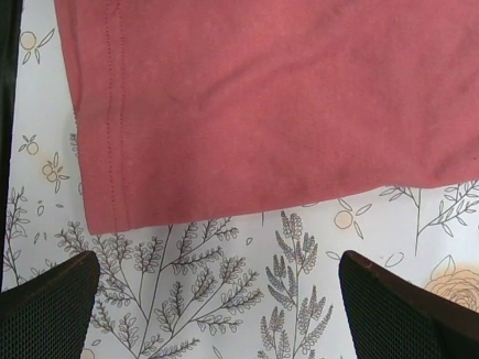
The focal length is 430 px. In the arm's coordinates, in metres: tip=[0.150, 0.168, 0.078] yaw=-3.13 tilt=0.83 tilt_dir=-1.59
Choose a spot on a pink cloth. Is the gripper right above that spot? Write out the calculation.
Pink cloth: pixel (251, 74)
Where the gripper would land: (214, 237)
Offset right in the image ≈ 0.018 m
Offset up in the image ≈ 0.081 m
Image right, in the arm's axes = (cos(yaw), sin(yaw)) = (cos(-3.13), sin(-3.13)) = (-1.000, -0.012)
Image up, in the arm's axes = (-sin(yaw), cos(yaw)) = (0.012, -1.000)
Move = offset right · image right + offset up · image up = 0.018 · (-1.000, -0.012) + 0.081 · (0.012, -1.000) = (-0.017, -0.081) m
Goal = tip + move = (0.150, 0.168) + (-0.017, -0.081) = (0.133, 0.087) m
Distance to move = √((-0.017)² + (-0.081)²) = 0.083 m
Lined up (within 0.02 m)? 0.083 ≥ 0.02, so no
